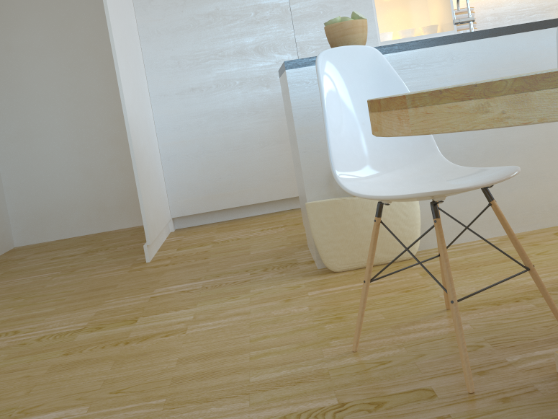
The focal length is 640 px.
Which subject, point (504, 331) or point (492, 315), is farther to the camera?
point (492, 315)

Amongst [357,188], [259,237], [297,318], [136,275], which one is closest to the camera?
[357,188]

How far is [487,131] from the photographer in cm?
287

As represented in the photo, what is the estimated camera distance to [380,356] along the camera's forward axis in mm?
1850

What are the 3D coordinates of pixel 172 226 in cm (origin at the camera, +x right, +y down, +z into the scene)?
(-77, 12, 469)

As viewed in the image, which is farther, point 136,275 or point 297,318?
point 136,275

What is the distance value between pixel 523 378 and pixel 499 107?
94 cm

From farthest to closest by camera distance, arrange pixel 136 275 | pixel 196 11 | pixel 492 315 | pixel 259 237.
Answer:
pixel 196 11, pixel 259 237, pixel 136 275, pixel 492 315

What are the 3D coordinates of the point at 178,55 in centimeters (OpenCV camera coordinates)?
(-72, -110, 451)

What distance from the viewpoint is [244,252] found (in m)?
3.57

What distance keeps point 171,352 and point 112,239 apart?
2.79 m

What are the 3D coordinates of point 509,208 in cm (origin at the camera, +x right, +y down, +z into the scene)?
(107, 0, 293)

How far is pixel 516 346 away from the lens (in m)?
1.75

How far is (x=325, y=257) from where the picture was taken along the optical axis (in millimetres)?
2794

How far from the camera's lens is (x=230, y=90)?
4563 millimetres

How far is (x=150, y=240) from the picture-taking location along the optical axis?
373 cm

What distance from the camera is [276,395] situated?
1724mm

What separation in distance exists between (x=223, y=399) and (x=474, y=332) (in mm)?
753

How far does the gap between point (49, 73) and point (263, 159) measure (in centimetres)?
192

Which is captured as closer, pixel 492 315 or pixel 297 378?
pixel 297 378

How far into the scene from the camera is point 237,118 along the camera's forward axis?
459 cm

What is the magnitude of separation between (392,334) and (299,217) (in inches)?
95.1

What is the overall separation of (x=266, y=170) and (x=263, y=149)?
15 centimetres
